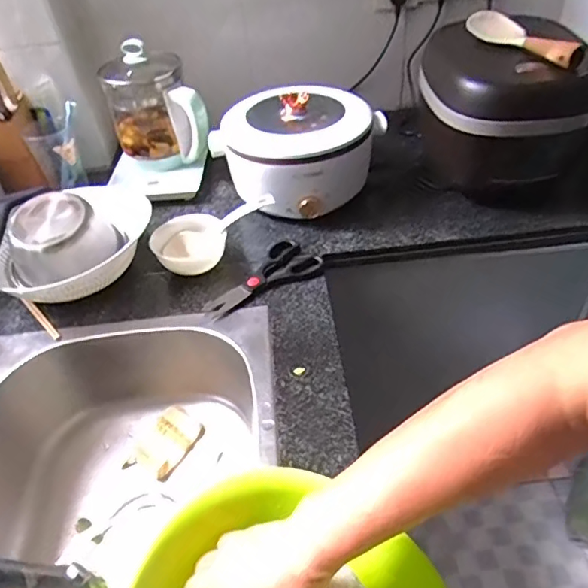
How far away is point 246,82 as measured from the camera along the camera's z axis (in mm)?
1694

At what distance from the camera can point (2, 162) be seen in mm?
1008

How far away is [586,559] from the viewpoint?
123.9 centimetres

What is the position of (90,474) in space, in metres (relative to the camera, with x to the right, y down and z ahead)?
(-0.314, 0.278, 0.805)

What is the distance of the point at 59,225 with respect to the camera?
79.3 centimetres

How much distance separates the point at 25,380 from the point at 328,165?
0.552 m

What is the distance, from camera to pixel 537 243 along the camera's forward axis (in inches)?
34.83

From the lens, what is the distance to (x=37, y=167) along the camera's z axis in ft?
3.363

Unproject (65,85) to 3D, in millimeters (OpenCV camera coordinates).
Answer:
(-460, -420, 1051)

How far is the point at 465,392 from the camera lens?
34.0cm

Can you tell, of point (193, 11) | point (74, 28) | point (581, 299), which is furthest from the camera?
point (193, 11)

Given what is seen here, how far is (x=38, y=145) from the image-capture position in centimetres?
101.2

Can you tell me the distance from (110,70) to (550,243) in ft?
2.821

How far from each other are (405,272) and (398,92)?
1.874 feet

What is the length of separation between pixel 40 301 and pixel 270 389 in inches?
16.43

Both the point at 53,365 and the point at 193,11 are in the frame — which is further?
the point at 193,11

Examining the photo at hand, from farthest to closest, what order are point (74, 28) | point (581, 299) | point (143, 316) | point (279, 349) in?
point (74, 28) → point (581, 299) → point (143, 316) → point (279, 349)

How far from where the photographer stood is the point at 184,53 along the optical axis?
67.96 inches

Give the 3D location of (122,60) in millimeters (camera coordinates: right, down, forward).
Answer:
(-327, -444, 994)

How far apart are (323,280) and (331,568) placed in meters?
0.497

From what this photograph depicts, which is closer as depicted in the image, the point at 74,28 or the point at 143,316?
the point at 143,316

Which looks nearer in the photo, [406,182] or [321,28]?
[406,182]

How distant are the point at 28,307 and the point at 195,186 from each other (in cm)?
37.3
